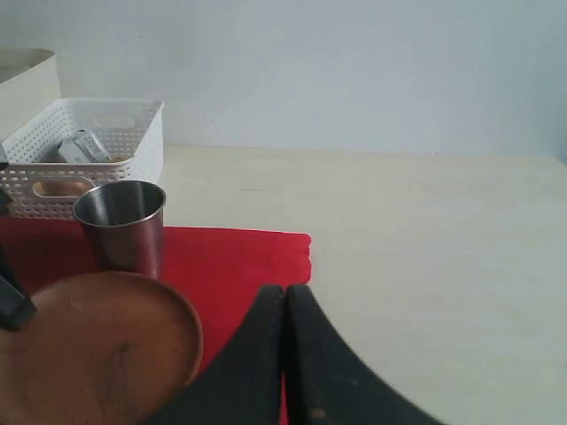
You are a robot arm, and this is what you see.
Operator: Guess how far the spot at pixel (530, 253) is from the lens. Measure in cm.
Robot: The spot at pixel (530, 253) sits about 47.5 centimetres away.
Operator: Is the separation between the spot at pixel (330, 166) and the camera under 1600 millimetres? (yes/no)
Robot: yes
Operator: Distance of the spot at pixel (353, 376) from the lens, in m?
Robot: It's 0.074 metres away.
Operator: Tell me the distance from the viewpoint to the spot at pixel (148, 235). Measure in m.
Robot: 0.377 metres or so.
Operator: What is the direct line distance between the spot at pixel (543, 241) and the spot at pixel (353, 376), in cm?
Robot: Roughly 50.6 centimetres in a straight line.
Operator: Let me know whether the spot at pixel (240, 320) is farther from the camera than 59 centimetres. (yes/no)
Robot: no
